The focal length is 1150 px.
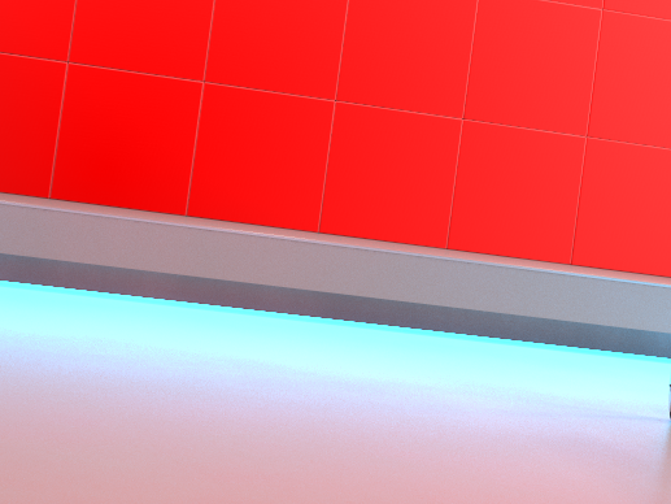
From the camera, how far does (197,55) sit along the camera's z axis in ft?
13.7

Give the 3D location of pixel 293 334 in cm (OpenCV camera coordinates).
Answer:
(-12, 23, 319)

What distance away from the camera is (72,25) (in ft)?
13.4

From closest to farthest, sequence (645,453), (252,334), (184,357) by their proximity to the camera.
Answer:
(645,453) < (184,357) < (252,334)

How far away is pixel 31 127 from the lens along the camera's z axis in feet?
13.4

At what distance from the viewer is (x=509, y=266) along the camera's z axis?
3632 mm

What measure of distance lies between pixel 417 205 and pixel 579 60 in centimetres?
86

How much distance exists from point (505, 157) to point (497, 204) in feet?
0.60

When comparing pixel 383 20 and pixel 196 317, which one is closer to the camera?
pixel 196 317

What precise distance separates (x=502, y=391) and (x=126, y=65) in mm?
2108

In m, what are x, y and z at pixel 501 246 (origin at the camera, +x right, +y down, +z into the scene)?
(0.63, -0.02, 4.46)

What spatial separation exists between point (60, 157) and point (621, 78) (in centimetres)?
217

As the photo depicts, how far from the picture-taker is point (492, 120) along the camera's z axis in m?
4.42

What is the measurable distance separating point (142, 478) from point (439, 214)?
303 centimetres

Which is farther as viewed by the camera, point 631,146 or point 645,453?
point 631,146

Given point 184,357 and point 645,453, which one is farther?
point 184,357

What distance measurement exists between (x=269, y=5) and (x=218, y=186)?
0.70m

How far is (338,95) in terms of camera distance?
14.1ft

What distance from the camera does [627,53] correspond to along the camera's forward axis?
178 inches

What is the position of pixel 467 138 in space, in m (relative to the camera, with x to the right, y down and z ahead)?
(0.50, -0.43, 4.41)

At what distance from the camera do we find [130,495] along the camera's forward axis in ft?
4.55

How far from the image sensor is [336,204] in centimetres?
433

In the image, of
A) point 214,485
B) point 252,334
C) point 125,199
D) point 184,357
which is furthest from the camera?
point 125,199
